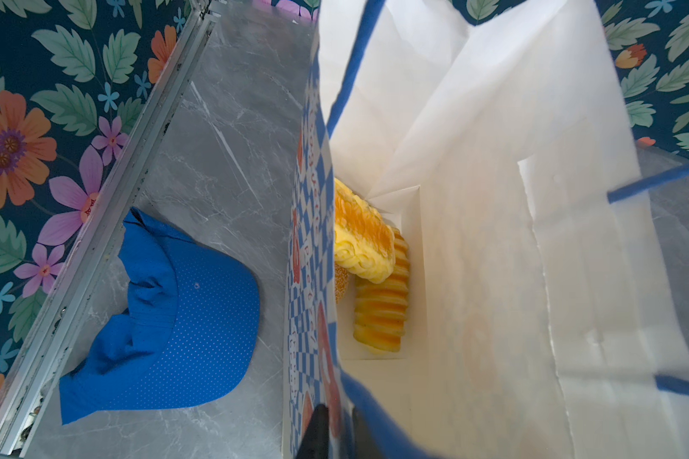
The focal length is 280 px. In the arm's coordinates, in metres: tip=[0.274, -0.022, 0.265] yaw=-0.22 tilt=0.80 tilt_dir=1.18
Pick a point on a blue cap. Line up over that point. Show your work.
Blue cap: pixel (170, 354)
Going straight down, the gripper lands at: (303, 376)
Gap right in the picture ≈ -0.137 m
Gap up in the picture ≈ 0.024 m
Picture right, in the arm's axes = (cos(yaw), sin(yaw)) = (cos(-0.22), sin(-0.22)) = (0.976, -0.218)
Picture up, in the arm's axes = (-sin(yaw), cos(yaw)) = (0.218, 0.976)
Move = gap right × picture right + gap up × picture up = -0.137 × (0.976, -0.218) + 0.024 × (0.218, 0.976) = (-0.128, 0.053) m
New position = tip + move = (0.274, -0.022) + (-0.128, 0.053) = (0.146, 0.031) m
Length of the move = √((-0.128)² + 0.053²) = 0.139 m
Lined up before moving (within 0.02 m)? 0.139 ≥ 0.02, so no
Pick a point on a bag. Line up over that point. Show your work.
Bag: pixel (470, 126)
Going straight down, the gripper lands at: (303, 376)
Gap right in the picture ≈ 0.094 m
Gap up in the picture ≈ 0.155 m
Picture right, in the arm's axes = (cos(yaw), sin(yaw)) = (cos(-0.22), sin(-0.22)) = (0.976, -0.218)
Picture up, in the arm's axes = (-sin(yaw), cos(yaw)) = (0.218, 0.976)
Move = gap right × picture right + gap up × picture up = 0.094 × (0.976, -0.218) + 0.155 × (0.218, 0.976) = (0.126, 0.131) m
New position = tip + move = (0.274, -0.022) + (0.126, 0.131) = (0.400, 0.109) m
Length of the move = √(0.126² + 0.131²) = 0.182 m
Lined up before moving (within 0.02 m)? 0.182 ≥ 0.02, so no
